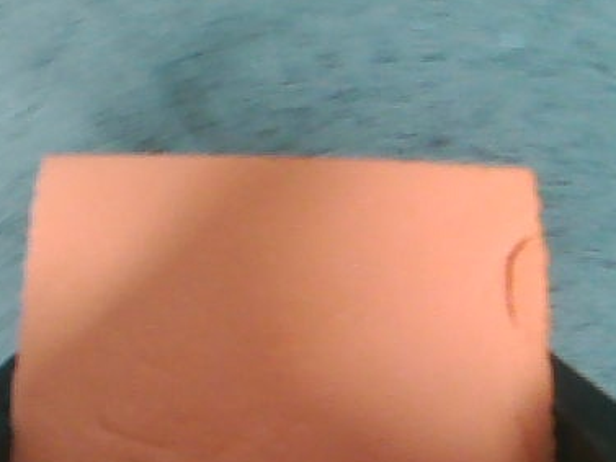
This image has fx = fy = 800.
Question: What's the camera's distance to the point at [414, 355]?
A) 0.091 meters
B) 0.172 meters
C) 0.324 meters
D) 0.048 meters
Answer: A) 0.091 meters

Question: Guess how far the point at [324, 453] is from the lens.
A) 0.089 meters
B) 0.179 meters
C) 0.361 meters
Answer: A) 0.089 meters

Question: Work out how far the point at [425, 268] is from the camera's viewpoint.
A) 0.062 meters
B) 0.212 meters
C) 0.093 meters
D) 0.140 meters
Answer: C) 0.093 meters

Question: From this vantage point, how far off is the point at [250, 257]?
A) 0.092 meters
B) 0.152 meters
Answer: A) 0.092 meters

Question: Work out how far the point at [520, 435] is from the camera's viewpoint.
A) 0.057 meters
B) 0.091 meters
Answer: B) 0.091 meters

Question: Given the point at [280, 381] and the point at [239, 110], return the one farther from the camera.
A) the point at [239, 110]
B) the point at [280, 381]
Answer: A) the point at [239, 110]

